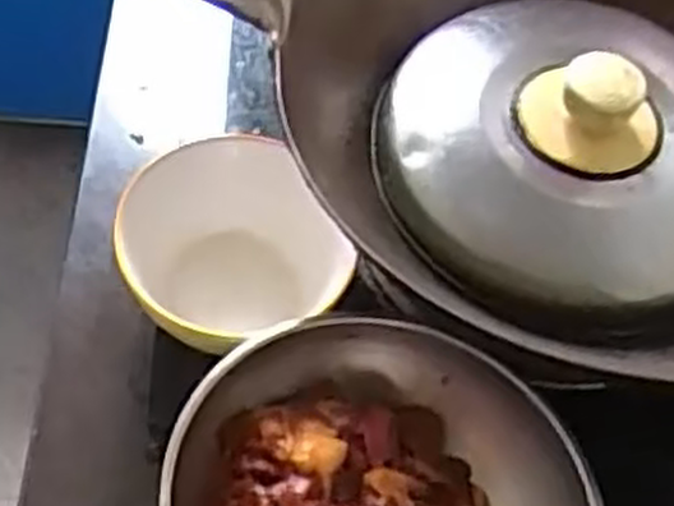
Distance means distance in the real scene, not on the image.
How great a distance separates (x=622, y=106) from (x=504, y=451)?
0.193m

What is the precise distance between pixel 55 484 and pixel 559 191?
0.315m

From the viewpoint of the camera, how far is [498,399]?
0.542 metres

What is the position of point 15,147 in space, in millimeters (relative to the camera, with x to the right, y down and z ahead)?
(-524, -172, 1612)

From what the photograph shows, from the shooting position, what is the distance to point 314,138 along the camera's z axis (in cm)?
62.4

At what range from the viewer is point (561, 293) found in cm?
55.8

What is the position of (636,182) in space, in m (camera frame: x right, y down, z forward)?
(0.159, -0.039, 0.585)

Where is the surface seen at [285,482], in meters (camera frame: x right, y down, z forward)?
(-0.026, 0.110, 0.502)

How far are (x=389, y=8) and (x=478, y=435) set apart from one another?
25.5cm

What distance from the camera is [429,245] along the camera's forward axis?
57.6 centimetres

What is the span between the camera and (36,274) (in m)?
1.538

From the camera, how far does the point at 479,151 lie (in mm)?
585

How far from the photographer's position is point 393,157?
584mm

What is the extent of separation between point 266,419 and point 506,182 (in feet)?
0.610

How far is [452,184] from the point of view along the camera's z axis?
57.6 cm

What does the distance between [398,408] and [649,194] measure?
181 mm

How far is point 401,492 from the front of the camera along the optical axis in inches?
19.95
